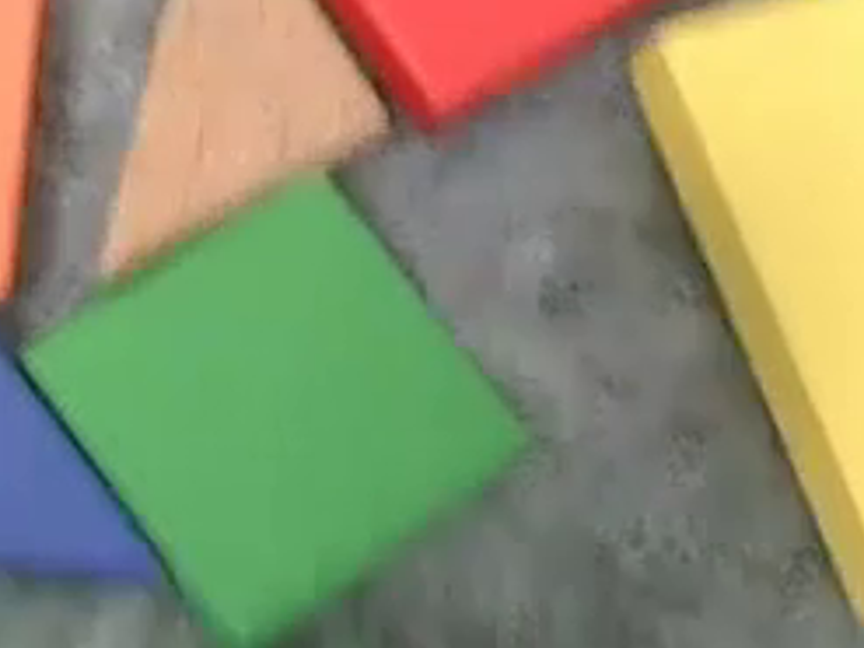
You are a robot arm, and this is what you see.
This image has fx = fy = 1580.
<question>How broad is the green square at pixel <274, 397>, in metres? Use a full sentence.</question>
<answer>From the image, the width of the green square at pixel <274, 397> is estimated at 0.035 metres.</answer>
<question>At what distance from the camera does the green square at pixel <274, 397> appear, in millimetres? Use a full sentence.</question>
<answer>From the lens, the green square at pixel <274, 397> is about 148 millimetres away.</answer>
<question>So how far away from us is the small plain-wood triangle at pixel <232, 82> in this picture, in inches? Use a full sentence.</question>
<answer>The estimated depth of the small plain-wood triangle at pixel <232, 82> from the camera is 6.1 inches.</answer>
